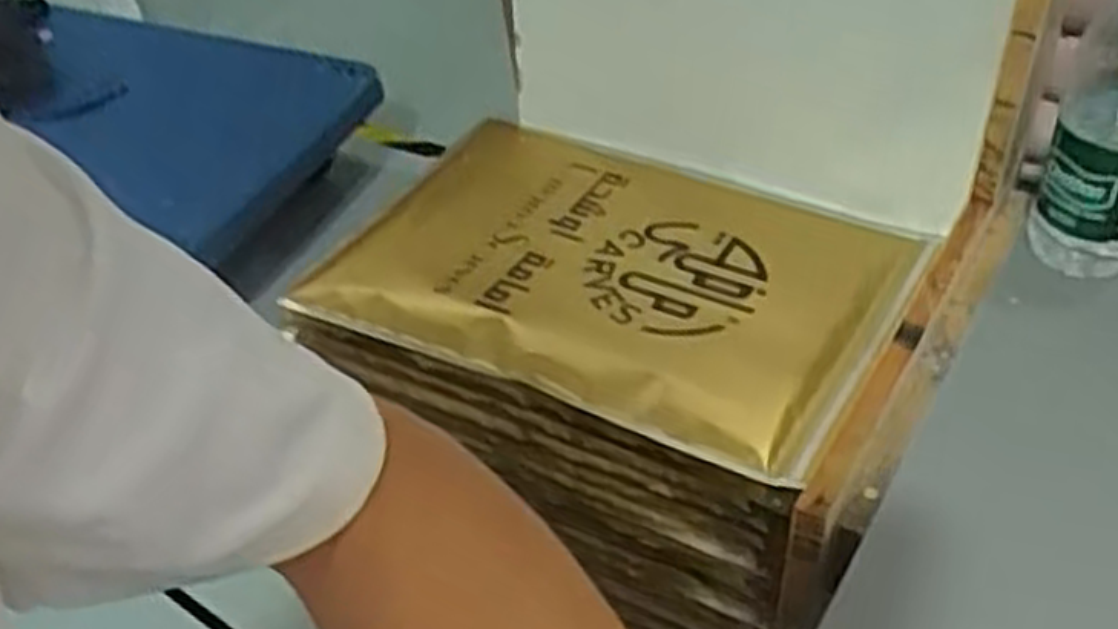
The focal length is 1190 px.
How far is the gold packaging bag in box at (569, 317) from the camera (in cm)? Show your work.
Endpoints: (285, 305), (930, 249)
True size: about 40.4 cm
Size in pixels = sqrt((930 - 285)^2 + (305 - 249)^2) = 647 px
Depth = focal length * true size / size in pixels = 1190 * 40.4 / 647 = 74.3 cm
